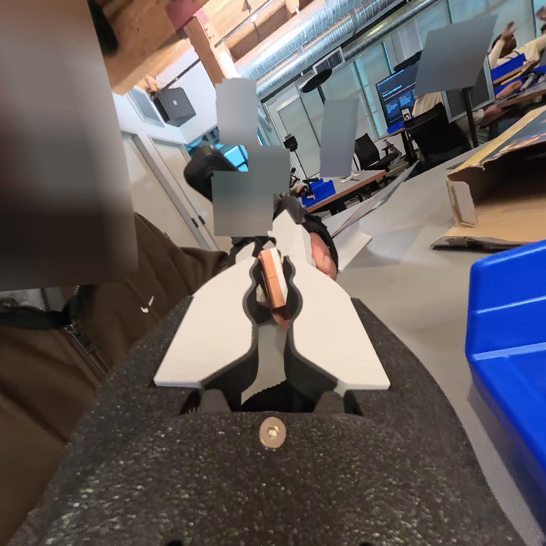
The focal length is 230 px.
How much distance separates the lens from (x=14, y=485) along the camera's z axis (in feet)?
0.507

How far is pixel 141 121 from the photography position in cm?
314.1

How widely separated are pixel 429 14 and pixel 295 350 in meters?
7.592

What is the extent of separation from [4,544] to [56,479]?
7.81 inches

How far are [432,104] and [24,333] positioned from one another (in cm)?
253.3

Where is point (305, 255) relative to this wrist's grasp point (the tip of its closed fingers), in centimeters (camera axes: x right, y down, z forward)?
(2.3, -0.3, 1.5)

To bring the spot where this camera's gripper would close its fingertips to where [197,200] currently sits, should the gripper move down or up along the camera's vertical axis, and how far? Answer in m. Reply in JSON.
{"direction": "up", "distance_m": 1.191}

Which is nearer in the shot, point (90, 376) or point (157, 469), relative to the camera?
point (157, 469)

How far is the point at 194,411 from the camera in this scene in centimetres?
6.2

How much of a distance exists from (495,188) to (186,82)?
494.3 cm

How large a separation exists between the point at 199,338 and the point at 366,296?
0.273m

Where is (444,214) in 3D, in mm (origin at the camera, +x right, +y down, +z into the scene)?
(297, -101, 397)

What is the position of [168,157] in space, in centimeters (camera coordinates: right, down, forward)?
(-161.8, -179.9, 355.6)

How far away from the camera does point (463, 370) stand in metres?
0.169

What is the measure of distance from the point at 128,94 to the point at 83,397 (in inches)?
166.10

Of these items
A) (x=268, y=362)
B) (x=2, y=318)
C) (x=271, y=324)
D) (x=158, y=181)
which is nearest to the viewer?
(x=2, y=318)

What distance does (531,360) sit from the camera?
4.43 inches

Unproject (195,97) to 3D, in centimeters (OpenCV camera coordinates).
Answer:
(-131.6, -298.4, 390.5)

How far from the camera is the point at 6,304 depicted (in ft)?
0.629

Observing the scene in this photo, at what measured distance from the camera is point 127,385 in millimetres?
62

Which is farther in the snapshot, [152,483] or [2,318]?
[2,318]

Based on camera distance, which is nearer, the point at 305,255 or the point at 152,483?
the point at 152,483

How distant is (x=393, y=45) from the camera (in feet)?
16.117

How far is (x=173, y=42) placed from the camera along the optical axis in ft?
8.530

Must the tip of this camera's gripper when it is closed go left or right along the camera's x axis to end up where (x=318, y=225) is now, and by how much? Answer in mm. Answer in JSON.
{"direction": "right", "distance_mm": 47}

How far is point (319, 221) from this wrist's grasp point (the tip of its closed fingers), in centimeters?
11.5

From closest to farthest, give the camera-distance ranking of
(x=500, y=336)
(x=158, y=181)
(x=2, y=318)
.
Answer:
(x=500, y=336) < (x=2, y=318) < (x=158, y=181)
